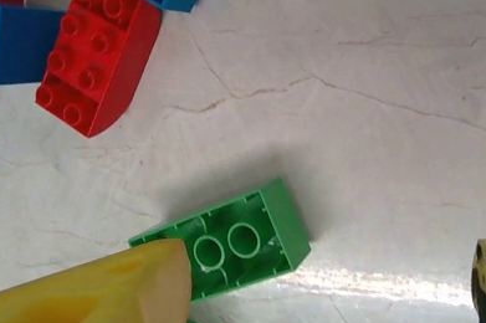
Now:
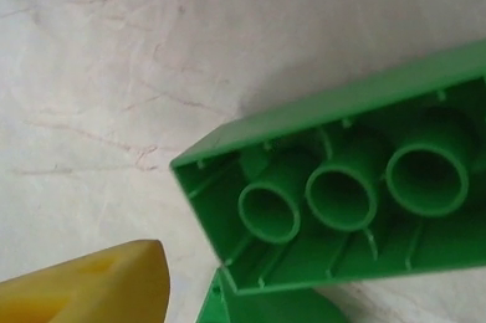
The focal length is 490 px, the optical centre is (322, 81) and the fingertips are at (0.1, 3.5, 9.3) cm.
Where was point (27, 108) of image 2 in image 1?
[38, 221]
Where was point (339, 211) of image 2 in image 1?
[209, 260]
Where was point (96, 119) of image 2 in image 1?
[83, 226]
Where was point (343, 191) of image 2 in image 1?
[211, 250]
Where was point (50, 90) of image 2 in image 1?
[56, 209]
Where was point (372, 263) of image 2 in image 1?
[223, 286]
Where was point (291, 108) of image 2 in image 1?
[191, 211]
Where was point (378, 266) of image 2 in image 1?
[226, 287]
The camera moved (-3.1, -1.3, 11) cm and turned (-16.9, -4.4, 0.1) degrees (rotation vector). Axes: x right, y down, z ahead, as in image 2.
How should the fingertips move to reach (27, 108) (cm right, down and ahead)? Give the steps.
Match in image 1: (38, 221)
Lens distortion: small
With the camera's turn undone = (38, 221) rotated by (16.9, 4.4, -0.1) degrees = (96, 71)
Shift in x = 96 - 27 = 69 px
Pixels from centre = 96 - 322 = -226 px
Depth = (focal length * move right - pixels from centre * move ahead) / shift = (490 * (-3.1) - (-226) * 11) / 69 = (-1519 - (-2486)) / 69 = 967 / 69 = 14.0 cm
Right of the camera = (x - centre x) * depth / focal length = (27 - 322) * 14.0 / 490 = -8.4 cm
Down from the camera = (y - centre y) * depth / focal length = (108 - 81) * 14.0 / 490 = 0.8 cm
From the fingertips = (right, down, depth) - fingertips = (-8.4, 0.8, 14.0) - (0.1, 3.5, 9.3) = (-8.5, -2.7, 4.7) cm
If I closed now, would that point be between the fingertips? no
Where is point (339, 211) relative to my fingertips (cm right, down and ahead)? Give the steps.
Match in image 1: (209, 260)
Lens distortion: small
With the camera's turn undone = (209, 260) rotated by (16.9, 4.4, -0.1) degrees = (254, 107)
Shift in y = 107 - 211 = -104 px
Pixels from centre = 107 - 81 = 26 px
Depth = (focal length * move down - pixels from centre * move ahead) / shift = (490 * (-1.3) - 26 * 11) / (-104) = (-637 - 286) / (-104) = -923 / (-104) = 8.9 cm
Right of the camera = (x - centre x) * depth / focal length = (339 - 322) * 8.9 / 490 = 0.3 cm
Down from the camera = (y - centre y) * depth / focal length = (211 - 81) * 8.9 / 490 = 2.4 cm
From the fingertips = (right, down, depth) - fingertips = (0.3, 2.4, 8.9) - (0.1, 3.5, 9.3) = (0.2, -1.1, -0.4) cm
If I closed now, would that point be between the fingertips? maybe
